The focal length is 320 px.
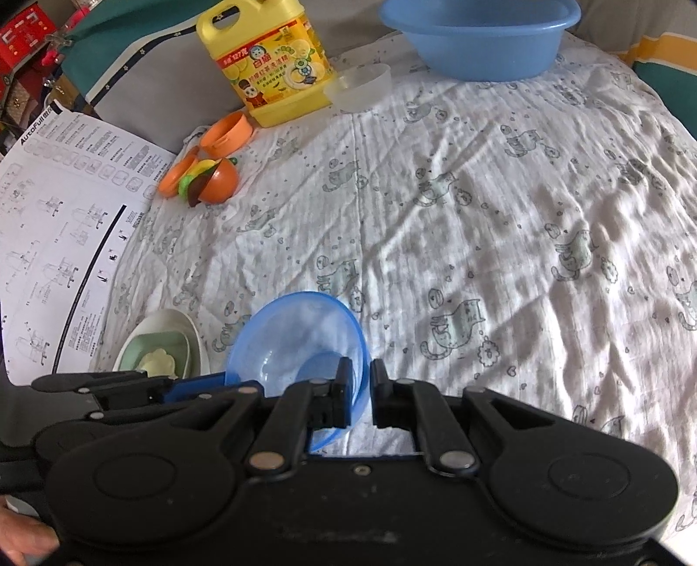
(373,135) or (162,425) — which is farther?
(373,135)

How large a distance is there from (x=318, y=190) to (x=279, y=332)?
0.193 meters

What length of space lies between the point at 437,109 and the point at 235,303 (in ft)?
0.992

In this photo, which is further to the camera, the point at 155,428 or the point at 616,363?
the point at 616,363

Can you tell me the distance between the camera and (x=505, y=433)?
0.200ft

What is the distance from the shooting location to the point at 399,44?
1.337ft

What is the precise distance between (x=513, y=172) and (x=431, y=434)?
0.254 m

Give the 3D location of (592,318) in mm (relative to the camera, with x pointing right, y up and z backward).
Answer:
(148, -20, -168)

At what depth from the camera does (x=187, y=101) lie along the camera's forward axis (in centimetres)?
54.7

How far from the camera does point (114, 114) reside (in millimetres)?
550

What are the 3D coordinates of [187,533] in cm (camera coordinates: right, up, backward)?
(-2.6, -3.8, -3.3)

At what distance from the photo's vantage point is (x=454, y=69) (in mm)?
325

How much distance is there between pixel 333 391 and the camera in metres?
0.099

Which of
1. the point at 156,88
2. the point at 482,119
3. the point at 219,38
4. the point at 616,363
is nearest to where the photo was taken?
the point at 616,363

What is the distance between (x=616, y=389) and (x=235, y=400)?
0.200 meters

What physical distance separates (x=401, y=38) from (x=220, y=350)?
0.517 metres

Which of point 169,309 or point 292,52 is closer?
point 169,309

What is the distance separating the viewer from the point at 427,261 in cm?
23.5

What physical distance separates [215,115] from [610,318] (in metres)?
0.747

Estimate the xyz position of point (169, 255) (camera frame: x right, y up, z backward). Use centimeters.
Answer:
(-26.6, 4.4, -39.2)

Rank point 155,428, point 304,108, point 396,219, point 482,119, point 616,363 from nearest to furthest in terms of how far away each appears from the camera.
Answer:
point 155,428 → point 616,363 → point 396,219 → point 482,119 → point 304,108

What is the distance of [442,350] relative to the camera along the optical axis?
7.91 inches

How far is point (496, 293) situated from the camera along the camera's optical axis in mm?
203
